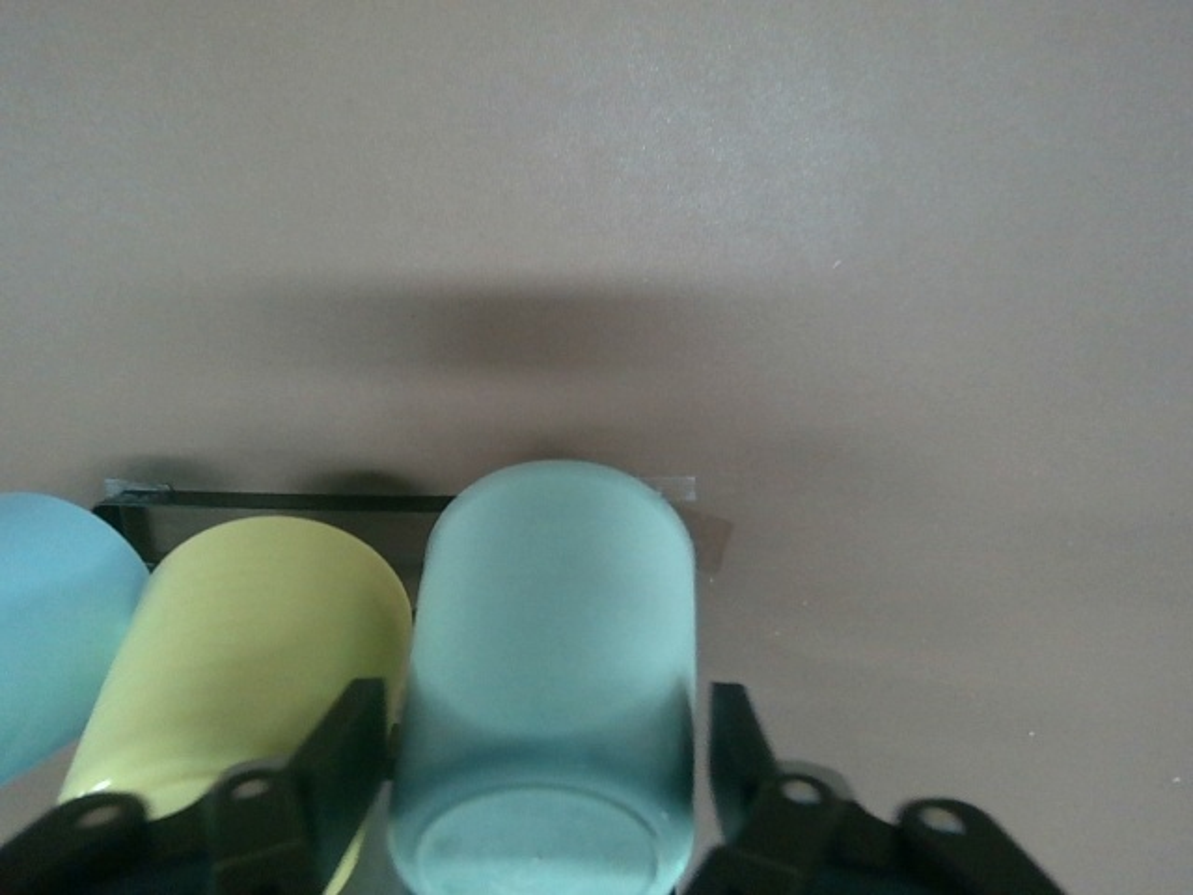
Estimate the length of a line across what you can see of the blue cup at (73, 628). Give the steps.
Actual span ≈ 6.4 cm
Endpoints: (73, 506), (73, 739)
Span in pixels = 739 - 506 = 233 px
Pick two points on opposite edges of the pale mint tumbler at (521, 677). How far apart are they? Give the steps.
Actual span ≈ 5.5 cm
Endpoints: (411, 676), (694, 680)
Span in pixels = √((694 - 411)² + (680 - 676)²) = 283 px
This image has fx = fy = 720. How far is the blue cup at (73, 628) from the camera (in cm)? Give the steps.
Depth = focal length · actual span / span in pixels = 720 · 6.4 / 233 = 19.8 cm
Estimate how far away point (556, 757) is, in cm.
11.8
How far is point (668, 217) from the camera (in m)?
0.253
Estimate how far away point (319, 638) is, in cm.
17.0
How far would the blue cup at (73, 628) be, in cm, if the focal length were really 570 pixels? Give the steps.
Depth = focal length · actual span / span in pixels = 570 · 6.4 / 233 = 15.7 cm
